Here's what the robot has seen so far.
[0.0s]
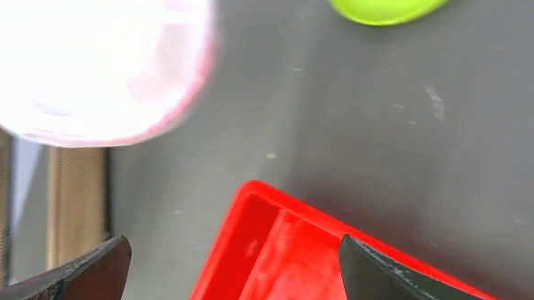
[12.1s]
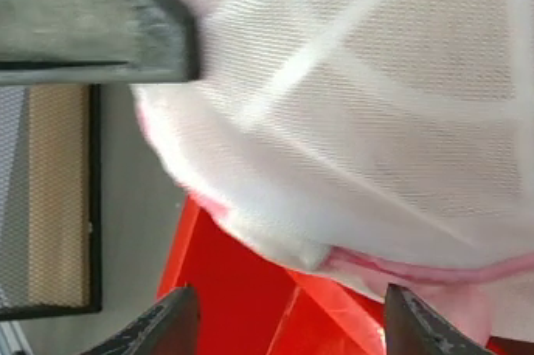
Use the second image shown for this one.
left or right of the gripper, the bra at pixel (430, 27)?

right

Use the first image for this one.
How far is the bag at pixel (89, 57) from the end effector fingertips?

14.2 centimeters

